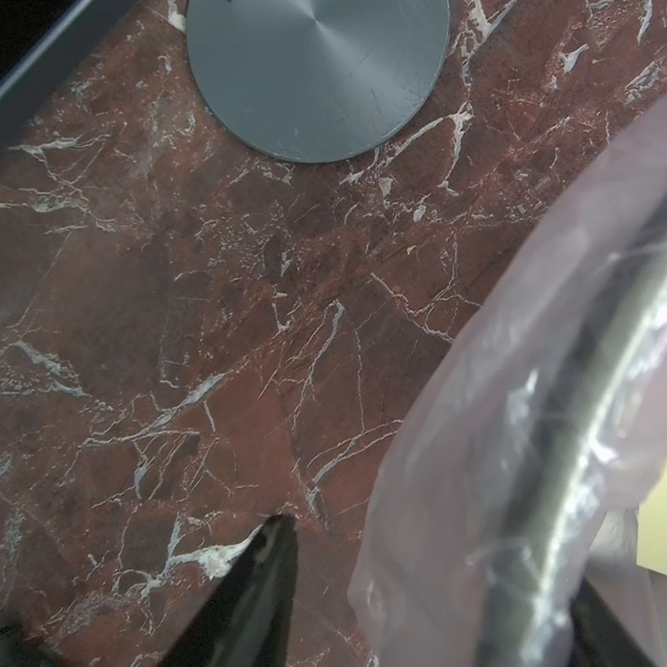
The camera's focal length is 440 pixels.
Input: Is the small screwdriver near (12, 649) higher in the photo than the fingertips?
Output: no
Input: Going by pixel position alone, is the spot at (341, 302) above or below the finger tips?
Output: above
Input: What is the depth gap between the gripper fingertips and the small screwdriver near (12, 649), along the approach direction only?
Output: 4.0in
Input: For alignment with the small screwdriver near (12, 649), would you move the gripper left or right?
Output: left
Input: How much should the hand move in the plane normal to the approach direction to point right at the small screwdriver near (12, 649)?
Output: left 10.6in / down 10.4in
